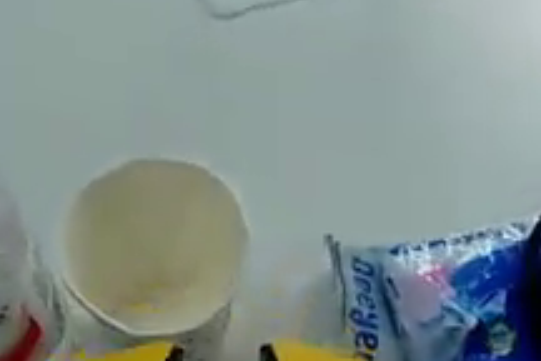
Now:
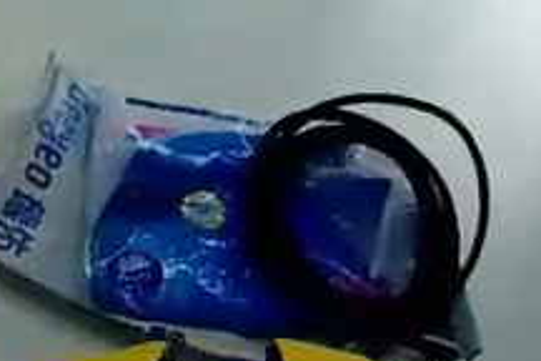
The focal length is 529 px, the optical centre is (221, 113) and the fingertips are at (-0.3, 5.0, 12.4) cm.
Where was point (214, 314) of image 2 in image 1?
out of view
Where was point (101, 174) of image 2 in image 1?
[422, 345]
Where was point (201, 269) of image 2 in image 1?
out of view
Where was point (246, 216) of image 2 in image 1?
[529, 329]
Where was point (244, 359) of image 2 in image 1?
out of view
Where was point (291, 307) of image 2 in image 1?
out of view
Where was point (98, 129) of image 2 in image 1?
[399, 299]
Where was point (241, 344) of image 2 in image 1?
out of view
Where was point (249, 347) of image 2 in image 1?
out of view
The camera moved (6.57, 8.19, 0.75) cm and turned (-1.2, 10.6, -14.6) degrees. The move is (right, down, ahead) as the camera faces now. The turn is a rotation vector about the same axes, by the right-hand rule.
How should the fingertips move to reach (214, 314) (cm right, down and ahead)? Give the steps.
Same point in image 1: out of view, so can't triangulate
Depth ≈ 18.2 cm
Right of the camera ≈ -0.3 cm
Down from the camera ≈ 7.3 cm
Offset = (right, down, depth) - fingertips = (-0.3, 7.3, 18.2) - (-0.3, 5.0, 12.4) = (0.0, 2.3, 5.8) cm
Between the fingers? no
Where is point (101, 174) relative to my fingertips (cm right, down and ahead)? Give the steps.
Same point in image 1: (422, 345)
Lens distortion: too large to triangulate
Depth ≈ 19.5 cm
Right of the camera = (x - centre x) × depth / focal length = (101 - 221) × 19.5 / 529 = -4.4 cm
Down from the camera = (y - centre y) × depth / focal length = (174 - 113) × 19.5 / 529 = 2.2 cm
Offset = (right, down, depth) - fingertips = (-4.4, 2.2, 19.5) - (-0.3, 5.0, 12.4) = (-4.1, -2.8, 7.1) cm
Between the fingers? no
